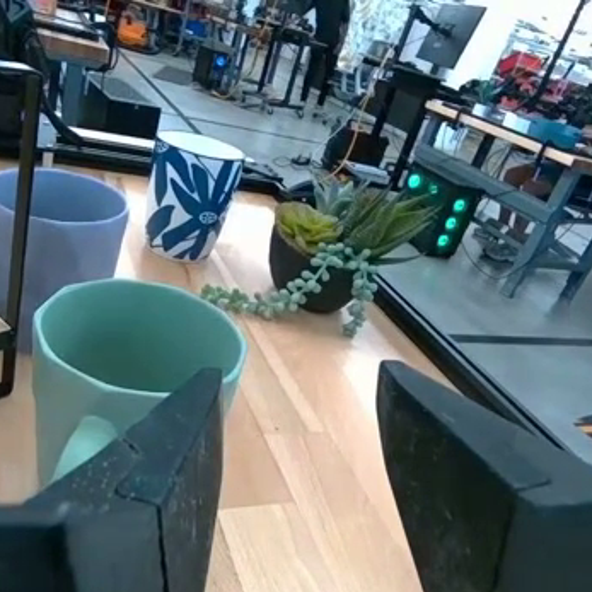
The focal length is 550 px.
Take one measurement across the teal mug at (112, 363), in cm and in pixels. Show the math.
Physical size ≈ 9.2 cm
Endpoints: (35, 395), (230, 317)
Apparent size = √((230 − 35)² + (395 − 317)²) = 210 px
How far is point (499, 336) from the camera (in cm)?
282.3
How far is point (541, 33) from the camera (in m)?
3.58
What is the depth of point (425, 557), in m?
0.08
